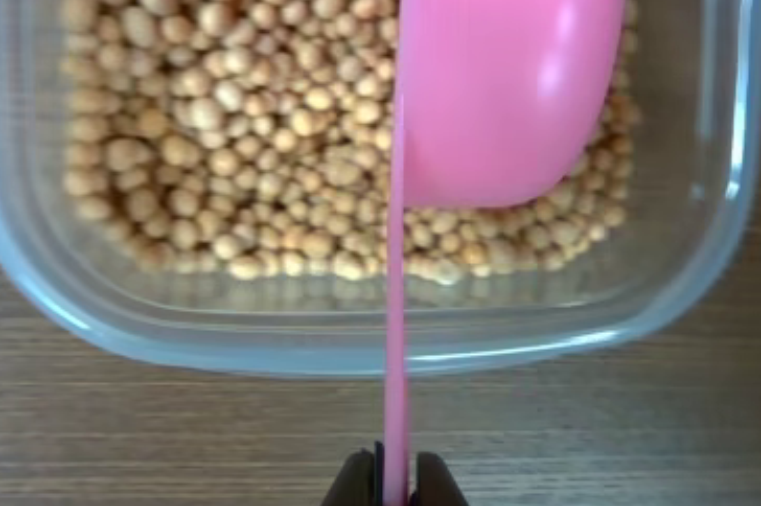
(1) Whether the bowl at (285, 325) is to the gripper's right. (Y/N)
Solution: N
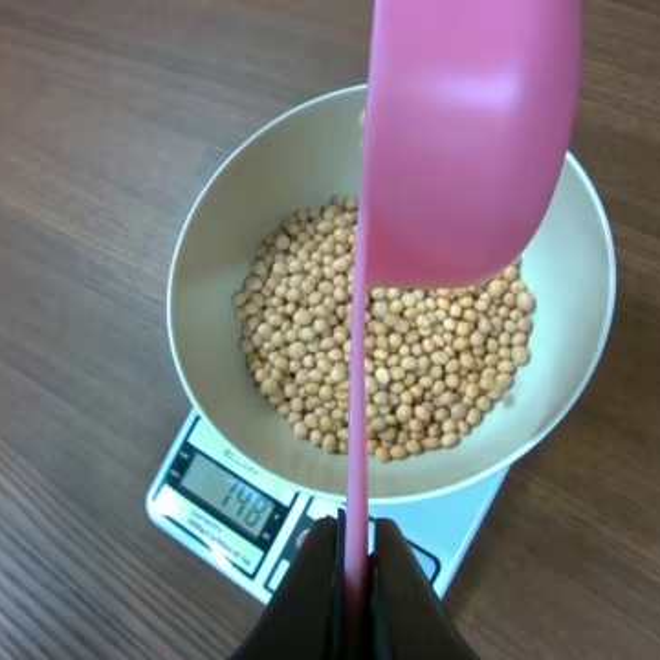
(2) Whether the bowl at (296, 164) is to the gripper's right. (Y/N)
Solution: N
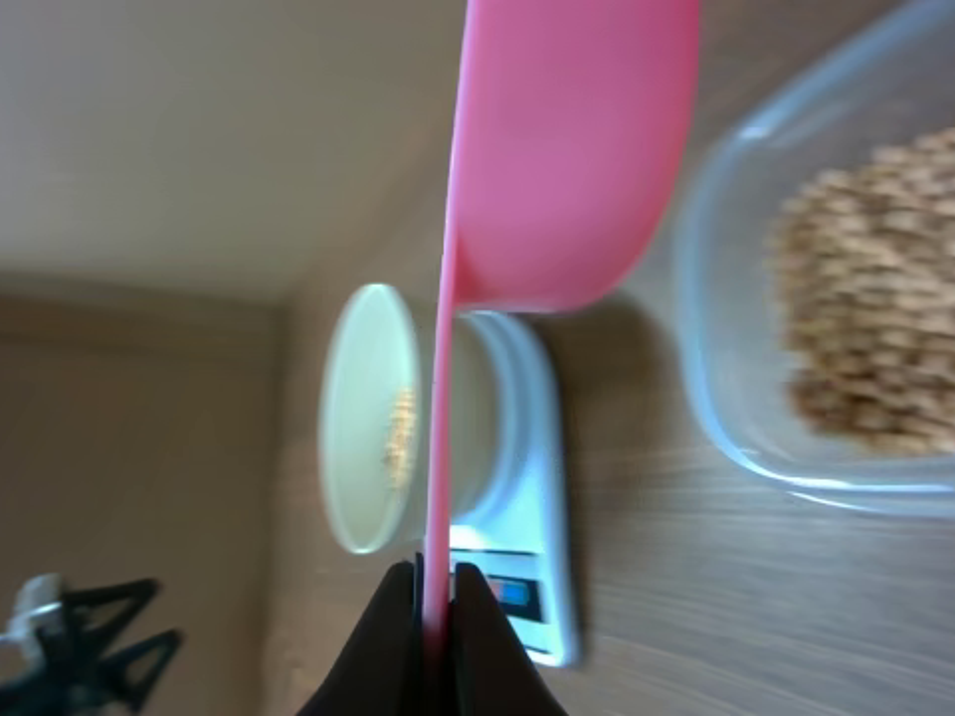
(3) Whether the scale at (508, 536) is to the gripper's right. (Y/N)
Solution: Y
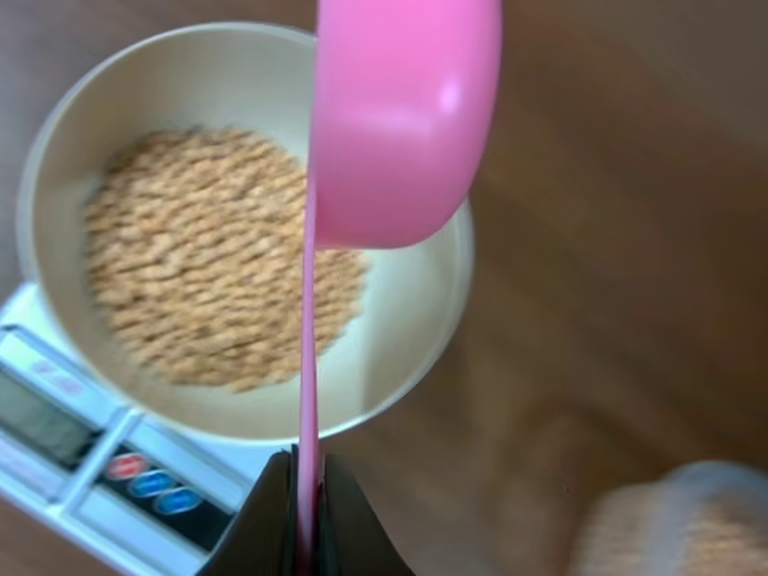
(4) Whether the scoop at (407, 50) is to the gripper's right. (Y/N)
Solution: Y
